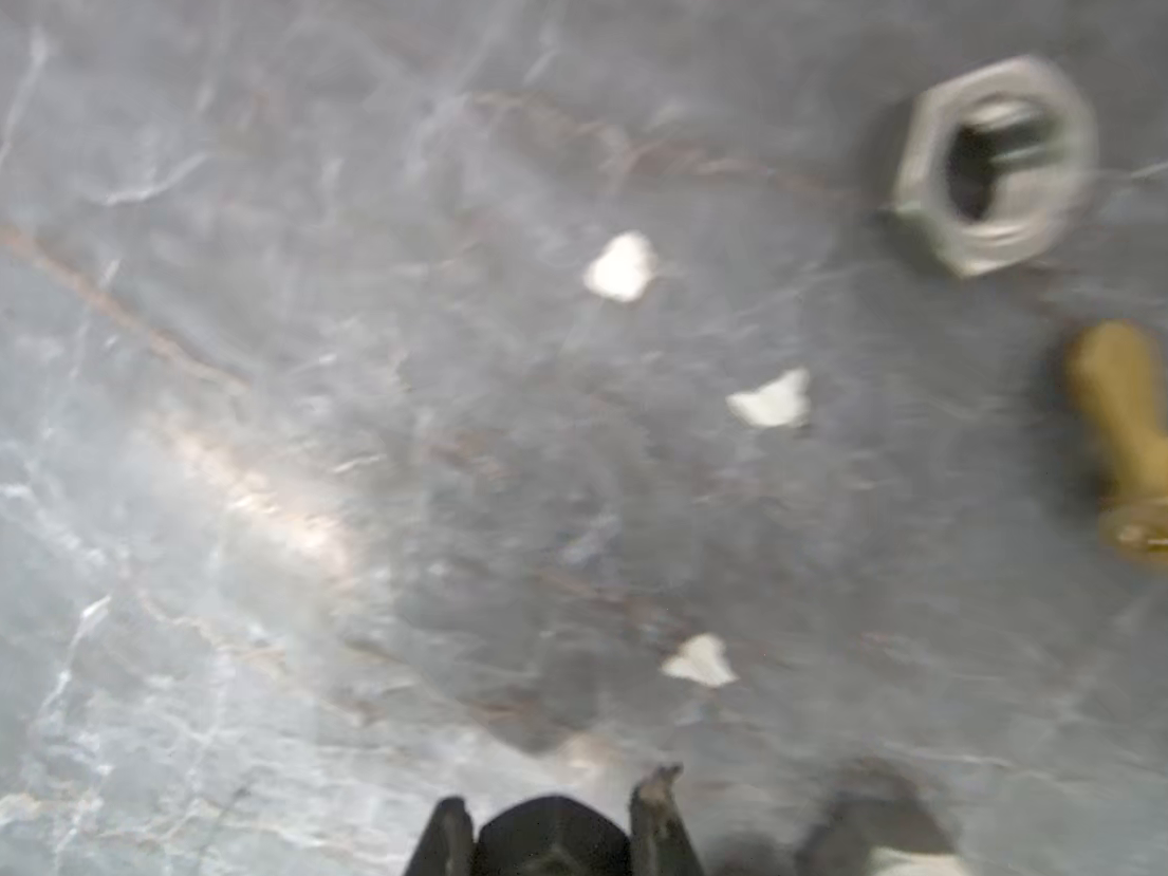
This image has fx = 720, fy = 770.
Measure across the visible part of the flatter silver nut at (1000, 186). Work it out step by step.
Real size ≈ 2.4 cm
Opposite edges: (964, 75), (1025, 259)
Size in pixels = √((1025 − 964)² + (259 − 75)²) = 194 px
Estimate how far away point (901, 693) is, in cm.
11.9
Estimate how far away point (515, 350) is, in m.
0.105
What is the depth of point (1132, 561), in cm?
11.6
